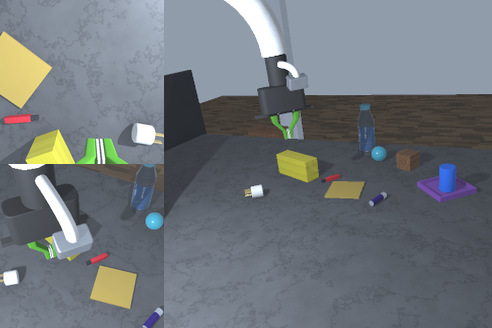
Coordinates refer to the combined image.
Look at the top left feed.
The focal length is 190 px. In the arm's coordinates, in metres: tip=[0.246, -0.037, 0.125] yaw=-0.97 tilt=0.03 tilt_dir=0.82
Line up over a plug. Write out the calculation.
Plug: pixel (145, 134)
Where the gripper would land: (92, 81)
Error right in the picture ≈ 0.079 m
Error up in the picture ≈ -0.075 m
Picture right, in the arm's axes = (cos(yaw), sin(yaw)) = (cos(-0.97), sin(-0.97)) = (0.565, -0.825)
Picture up, in the arm's axes = (-sin(yaw), cos(yaw)) = (0.825, 0.565)
Move = error right × picture right + error up × picture up = 0.079 × (0.565, -0.825) + (-0.075) × (0.825, 0.565) = (-0.017, -0.108) m
Goal = tip + move = (0.246, -0.037) + (-0.017, -0.108) = (0.229, -0.145) m
Distance to move = √((-0.017)² + (-0.108)²) = 0.109 m
Lined up already (within 0.02 m)? 0.109 ≥ 0.02, so no
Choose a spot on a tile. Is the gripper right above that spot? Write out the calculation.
Tile: pixel (12, 70)
Where the gripper would land: (92, 81)
Error right in the picture ≈ -0.120 m
Error up in the picture ≈ 0.017 m
Picture right, in the arm's axes = (cos(yaw), sin(yaw)) = (cos(-0.97), sin(-0.97)) = (0.565, -0.825)
Picture up, in the arm's axes = (-sin(yaw), cos(yaw)) = (0.825, 0.565)
Move = error right × picture right + error up × picture up = -0.120 × (0.565, -0.825) + 0.017 × (0.825, 0.565) = (-0.054, 0.109) m
Goal = tip + move = (0.246, -0.037) + (-0.054, 0.109) = (0.192, 0.072) m
Distance to move = √((-0.054)² + 0.109²) = 0.122 m
Lined up (within 0.02 m)? 0.122 ≥ 0.02, so no
